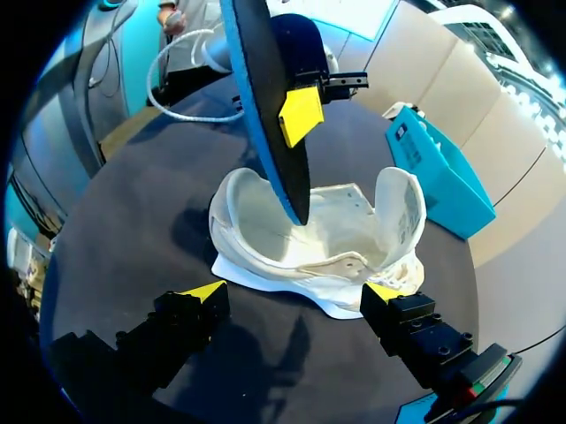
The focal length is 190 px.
pixel (172, 191) vs the insole at (266, 106), which is further away -> pixel (172, 191)
From where this photo was taken, how far away is pixel (419, 88) (inches)? A rough figure will do. -> roughly 47 in
Which one is less deep in the scene, pixel (390, 165) or pixel (225, 356)? -> pixel (225, 356)
Which one is more distant from the lens: pixel (229, 94) or pixel (432, 259)? -> pixel (229, 94)
What's the distance between the insole at (266, 106) and pixel (419, 88) (inches)? A rough figure will do. -> roughly 82 in
